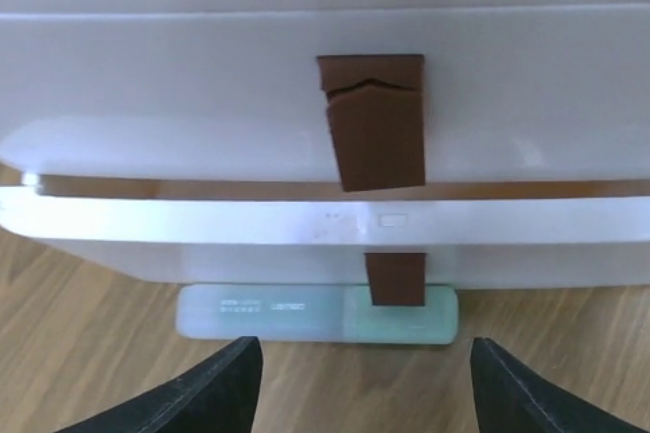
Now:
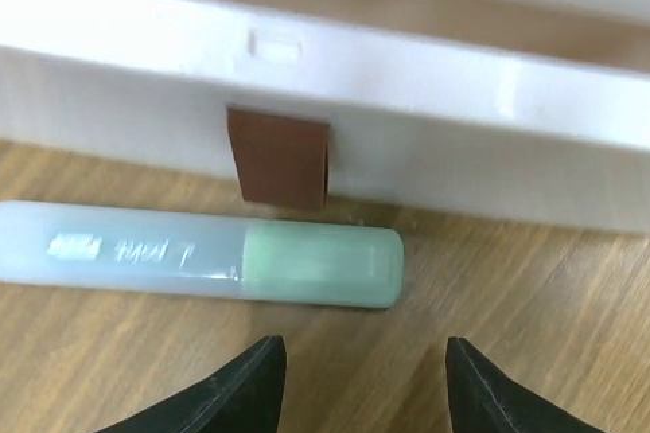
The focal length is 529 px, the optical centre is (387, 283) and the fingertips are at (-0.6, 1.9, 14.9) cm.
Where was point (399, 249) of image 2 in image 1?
[453, 299]
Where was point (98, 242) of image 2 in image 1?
[255, 305]
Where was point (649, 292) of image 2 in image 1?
out of view
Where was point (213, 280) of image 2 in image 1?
[323, 329]
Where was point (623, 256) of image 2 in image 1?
[637, 296]
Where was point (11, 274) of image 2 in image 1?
[199, 330]
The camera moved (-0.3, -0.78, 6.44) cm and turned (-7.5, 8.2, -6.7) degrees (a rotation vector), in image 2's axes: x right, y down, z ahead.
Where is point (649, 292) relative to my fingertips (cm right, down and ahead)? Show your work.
Same point in image 1: out of view, so can't triangulate
Depth ≈ 17.5 cm
Right of the camera = (x - centre x) * depth / focal length = (649 - 387) * 17.5 / 529 = 8.7 cm
Down from the camera = (y - centre y) * depth / focal length = (292 - 283) * 17.5 / 529 = 0.3 cm
Offset = (right, down, depth) - fingertips = (8.7, 0.3, 17.5) - (-0.6, 1.9, 14.9) = (9.3, -1.6, 2.6) cm
Between the fingers? no
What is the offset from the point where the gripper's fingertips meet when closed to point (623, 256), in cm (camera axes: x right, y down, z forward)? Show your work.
Same point in image 1: (637, 296)
Lens distortion: small
With the camera's turn undone = (637, 296) rotated by (7.5, -8.2, 6.7) degrees = (551, 251)
Disparity in x = 551 - 623 = -72 px
Pixels from centre = 551 - 387 = 164 px
Depth = (focal length * move right - pixels from centre * move ahead) / disparity = (529 * (-0.3) - 164 * 6.44) / (-72) = (-158.7 - 1056.16) / (-72) = -1214.86 / (-72) = 16.9 cm
Right of the camera = (x - centre x) * depth / focal length = (623 - 387) * 16.9 / 529 = 7.5 cm
Down from the camera = (y - centre y) * depth / focal length = (256 - 283) * 16.9 / 529 = -0.9 cm
Offset = (right, down, depth) - fingertips = (7.5, -0.9, 16.9) - (-0.6, 1.9, 14.9) = (8.1, -2.8, 2.0) cm
Between the fingers? no
